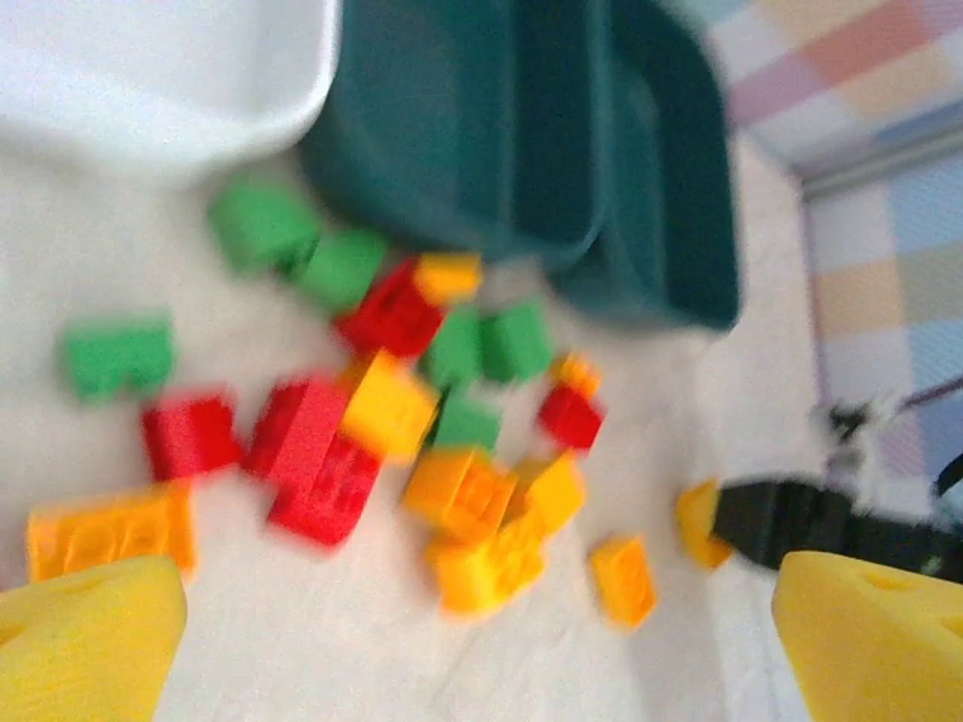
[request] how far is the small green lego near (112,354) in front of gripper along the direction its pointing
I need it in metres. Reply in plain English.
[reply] Projected onto the approach axis, the distance from the fingertips to the small green lego near (112,354) comes to 0.108 metres.
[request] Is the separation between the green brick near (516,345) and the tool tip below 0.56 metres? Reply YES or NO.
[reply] YES
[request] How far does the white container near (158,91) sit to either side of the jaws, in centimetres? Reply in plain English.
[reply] Compared with the fingertips, the white container near (158,91) sits off to the side by 13.1 centimetres to the left.
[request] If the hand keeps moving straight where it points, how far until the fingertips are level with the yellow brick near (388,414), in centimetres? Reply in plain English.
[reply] Only counting the approach direction, the yellow brick near (388,414) is forward of the fingertip plane by 15.5 centimetres.
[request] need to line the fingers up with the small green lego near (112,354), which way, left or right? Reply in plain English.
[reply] For alignment with the small green lego near (112,354), the direction of travel is left.
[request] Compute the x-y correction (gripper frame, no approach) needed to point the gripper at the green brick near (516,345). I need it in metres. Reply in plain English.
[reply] Aligning the claw with the green brick near (516,345) in gripper coordinates takes 0.023 metres to the right and 0.059 metres down.
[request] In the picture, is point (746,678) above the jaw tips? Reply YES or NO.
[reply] NO.
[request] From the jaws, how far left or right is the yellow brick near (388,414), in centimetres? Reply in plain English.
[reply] With respect to the gripper tips, the lateral displacement of the yellow brick near (388,414) is 3.7 centimetres to the left.
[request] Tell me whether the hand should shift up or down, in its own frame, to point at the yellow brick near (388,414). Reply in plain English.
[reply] To aim directly at the yellow brick near (388,414), the end effector must shift, in its own frame, down.
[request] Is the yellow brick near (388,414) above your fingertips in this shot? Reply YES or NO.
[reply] YES.
